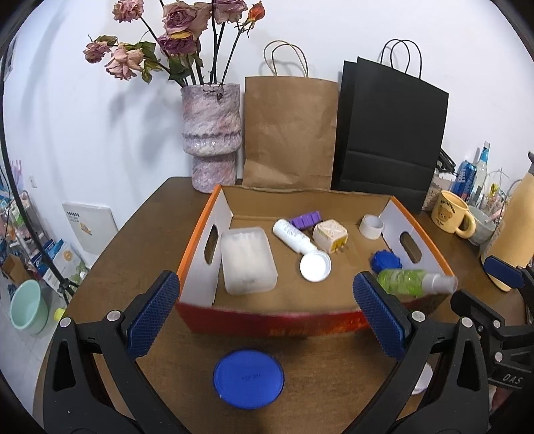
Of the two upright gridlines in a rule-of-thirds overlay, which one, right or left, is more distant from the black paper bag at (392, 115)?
Left
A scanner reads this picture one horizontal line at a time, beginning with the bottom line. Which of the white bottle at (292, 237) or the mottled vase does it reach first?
The white bottle
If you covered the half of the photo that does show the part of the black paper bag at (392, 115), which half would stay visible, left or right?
Left
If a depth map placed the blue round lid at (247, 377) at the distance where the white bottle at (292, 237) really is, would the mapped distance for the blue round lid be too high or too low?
Too high
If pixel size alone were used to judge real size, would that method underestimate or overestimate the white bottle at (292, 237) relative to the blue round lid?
Underestimate
